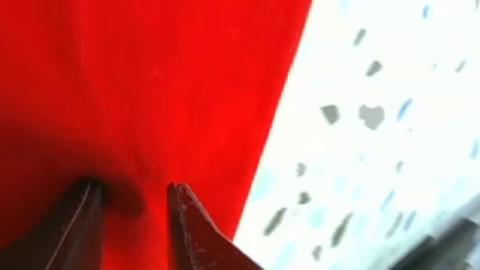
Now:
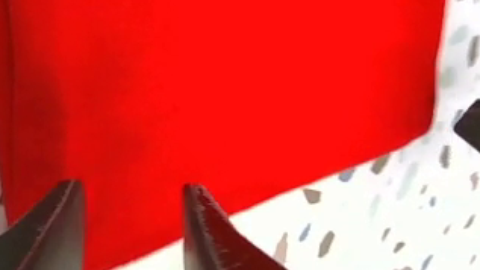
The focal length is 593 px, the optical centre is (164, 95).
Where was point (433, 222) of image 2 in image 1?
[422, 46]
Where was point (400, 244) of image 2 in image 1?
[376, 66]
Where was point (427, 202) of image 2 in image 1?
[420, 9]
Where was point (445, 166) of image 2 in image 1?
out of view
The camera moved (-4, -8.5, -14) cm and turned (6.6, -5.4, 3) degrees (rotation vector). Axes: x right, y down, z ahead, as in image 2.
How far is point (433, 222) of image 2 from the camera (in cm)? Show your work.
Match in image 1: (422, 46)
Lens distortion: small
Without the rotation = (422, 46) rotated by (-6.6, 5.4, -3) degrees = (489, 98)
Parallax in y = 98 − 222 = -124 px
Pixels from centre = 98 − 95 = 3 px
Depth = (focal length × move down − pixels from centre × move ahead) / parallax = (593 × (-8.5) − 3 × (-14)) / (-124) = (-5040.5 − (-42)) / (-124) = -4998.5 / (-124) = 40.3 cm
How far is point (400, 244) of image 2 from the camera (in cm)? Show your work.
Match in image 1: (376, 66)
Lens distortion: small
Without the rotation = (376, 66) rotated by (-6.6, 5.4, -3) degrees = (441, 122)
Parallax in y = 122 − 244 = -122 px
Pixels from centre = 122 − 95 = 27 px
Depth = (focal length × move down − pixels from centre × move ahead) / parallax = (593 × (-8.5) − 27 × (-14)) / (-122) = (-5040.5 − (-378)) / (-122) = -4662.5 / (-122) = 38.2 cm
